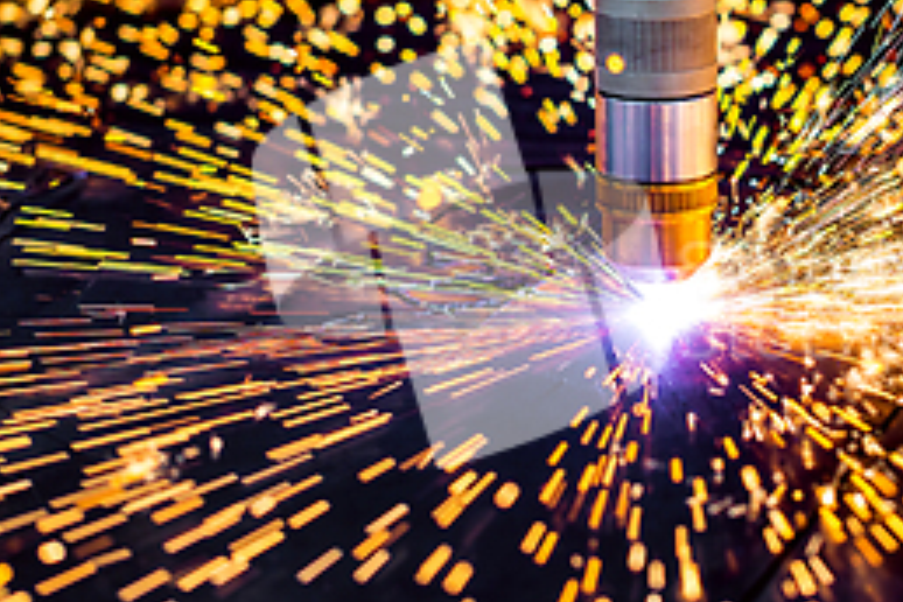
1. How much is the width of the copper nozzle tip at pixel (659, 225) in meters? Digits only.
0.048
